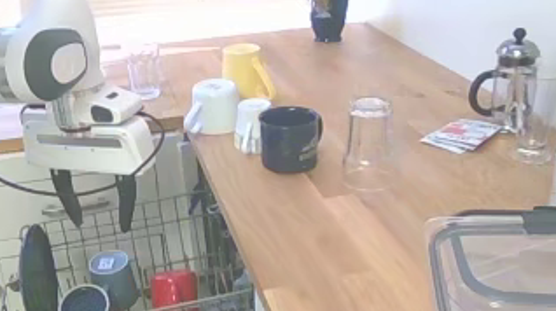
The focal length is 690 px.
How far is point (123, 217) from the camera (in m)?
0.984
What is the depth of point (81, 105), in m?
0.906
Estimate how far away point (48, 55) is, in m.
0.807
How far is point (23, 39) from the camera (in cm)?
80.5
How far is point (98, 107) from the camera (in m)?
0.901
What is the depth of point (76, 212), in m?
1.026
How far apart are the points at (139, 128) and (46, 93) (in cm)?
14.9
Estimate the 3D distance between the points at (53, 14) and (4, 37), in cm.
6.9
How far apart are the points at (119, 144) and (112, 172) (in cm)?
5.1
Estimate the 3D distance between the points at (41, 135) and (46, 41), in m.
0.210
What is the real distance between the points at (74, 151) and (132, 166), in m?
0.093
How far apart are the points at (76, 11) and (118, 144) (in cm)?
18.4
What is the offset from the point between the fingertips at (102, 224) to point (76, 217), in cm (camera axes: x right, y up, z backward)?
-4.0, 1.0, -0.6
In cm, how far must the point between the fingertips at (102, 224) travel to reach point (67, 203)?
6.0
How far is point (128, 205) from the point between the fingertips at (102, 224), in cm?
6.5
